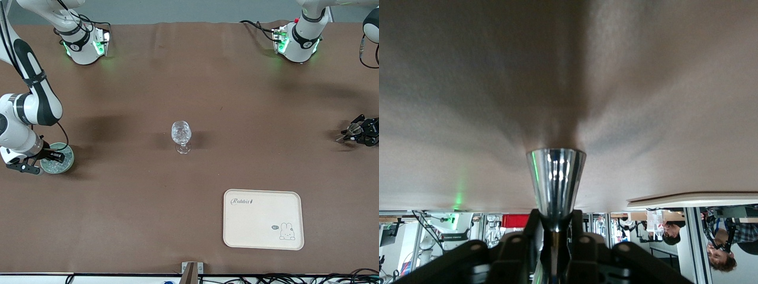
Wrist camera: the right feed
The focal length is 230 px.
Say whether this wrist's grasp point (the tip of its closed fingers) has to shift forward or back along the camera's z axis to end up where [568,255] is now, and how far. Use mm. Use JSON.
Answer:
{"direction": "back", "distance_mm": 29}

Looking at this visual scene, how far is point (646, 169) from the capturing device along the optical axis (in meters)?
0.193

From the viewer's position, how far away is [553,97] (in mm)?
78

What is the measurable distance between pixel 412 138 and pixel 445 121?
3.4cm

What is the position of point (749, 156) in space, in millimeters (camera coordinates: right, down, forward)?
(124, 8, 157)

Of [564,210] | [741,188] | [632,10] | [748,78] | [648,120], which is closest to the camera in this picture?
[632,10]

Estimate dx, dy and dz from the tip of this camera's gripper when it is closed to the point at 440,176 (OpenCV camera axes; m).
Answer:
(-0.112, -0.032, 0.050)

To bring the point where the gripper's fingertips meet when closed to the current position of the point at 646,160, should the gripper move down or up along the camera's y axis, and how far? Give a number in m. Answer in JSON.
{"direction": "up", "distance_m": 0.051}

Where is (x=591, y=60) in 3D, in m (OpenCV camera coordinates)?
(0.006, -0.022, 0.060)

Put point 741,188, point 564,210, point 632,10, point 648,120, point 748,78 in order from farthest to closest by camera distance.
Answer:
point 741,188, point 564,210, point 648,120, point 748,78, point 632,10

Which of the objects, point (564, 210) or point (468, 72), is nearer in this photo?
point (468, 72)

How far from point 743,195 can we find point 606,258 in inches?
15.35

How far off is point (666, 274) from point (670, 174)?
5.69 inches

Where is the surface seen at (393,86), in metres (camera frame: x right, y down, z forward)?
(-0.053, -0.017, 0.068)

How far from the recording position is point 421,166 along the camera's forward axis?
0.564 feet

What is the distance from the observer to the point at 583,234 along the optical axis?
12.4cm

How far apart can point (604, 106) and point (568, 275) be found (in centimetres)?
6.5

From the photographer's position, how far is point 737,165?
186mm

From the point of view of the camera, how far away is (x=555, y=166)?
0.133 m

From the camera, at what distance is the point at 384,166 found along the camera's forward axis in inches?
6.66

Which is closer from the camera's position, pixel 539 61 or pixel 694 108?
pixel 539 61

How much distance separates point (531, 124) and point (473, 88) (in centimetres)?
3.2

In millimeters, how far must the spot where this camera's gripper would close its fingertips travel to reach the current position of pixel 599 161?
59

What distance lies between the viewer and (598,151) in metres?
0.141

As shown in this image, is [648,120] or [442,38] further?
[648,120]

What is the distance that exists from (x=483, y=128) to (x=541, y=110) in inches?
1.26

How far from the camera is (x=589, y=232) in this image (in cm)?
12.7
